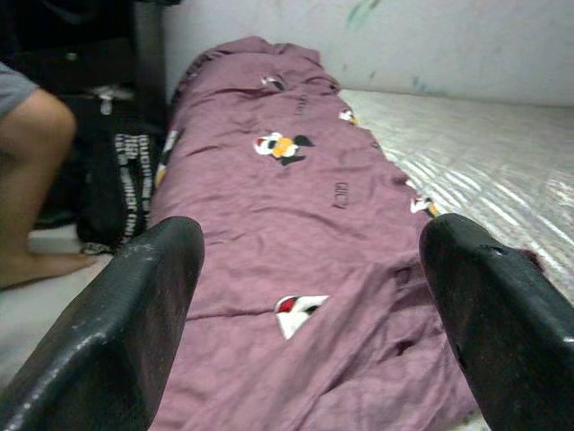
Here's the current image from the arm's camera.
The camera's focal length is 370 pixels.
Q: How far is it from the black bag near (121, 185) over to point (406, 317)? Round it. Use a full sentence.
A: The estimated distance from point (406, 317) to the black bag near (121, 185) is 89 cm.
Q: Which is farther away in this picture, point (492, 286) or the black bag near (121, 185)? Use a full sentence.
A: In terms of distance to the camera, between point (492, 286) and the black bag near (121, 185) the larger belongs to the black bag near (121, 185).
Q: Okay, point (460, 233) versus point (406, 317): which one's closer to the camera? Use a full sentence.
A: Measured from the camera, the closer of point (460, 233) and point (406, 317) is point (460, 233).
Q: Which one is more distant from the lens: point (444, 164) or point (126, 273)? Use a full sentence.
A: From the camera's viewpoint, the farther of point (444, 164) and point (126, 273) is point (444, 164).
